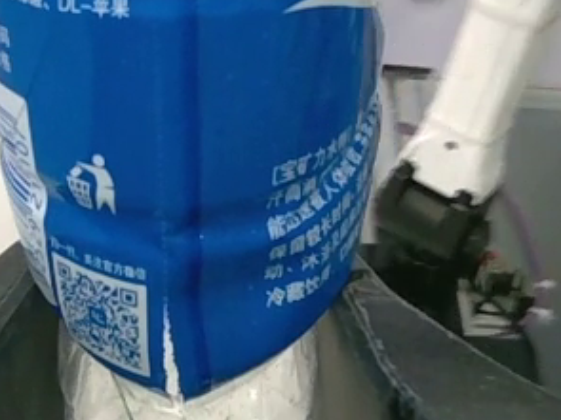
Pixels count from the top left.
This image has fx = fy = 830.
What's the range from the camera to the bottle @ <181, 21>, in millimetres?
79
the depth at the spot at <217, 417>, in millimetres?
115
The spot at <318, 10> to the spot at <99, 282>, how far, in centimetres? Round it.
4
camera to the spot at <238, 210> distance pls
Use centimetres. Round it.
9
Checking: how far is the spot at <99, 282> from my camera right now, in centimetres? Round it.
9
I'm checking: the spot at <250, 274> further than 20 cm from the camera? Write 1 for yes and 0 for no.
0
